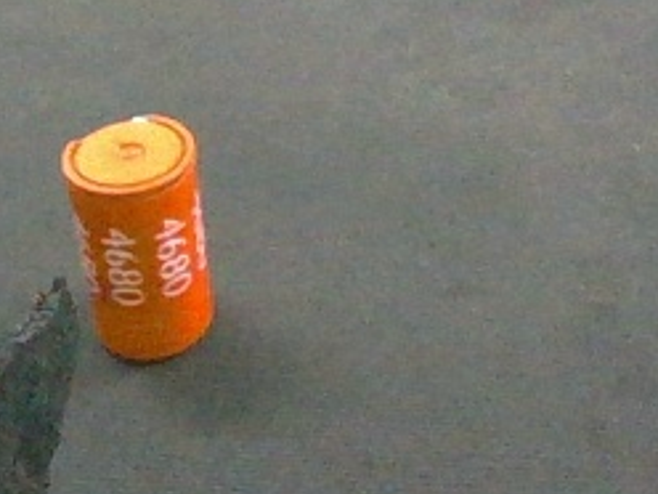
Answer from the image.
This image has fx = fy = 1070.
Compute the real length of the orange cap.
Approximately 3.5 in.
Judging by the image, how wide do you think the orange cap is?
Approximately 1.6 in.
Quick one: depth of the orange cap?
Approximately 14.2 in.
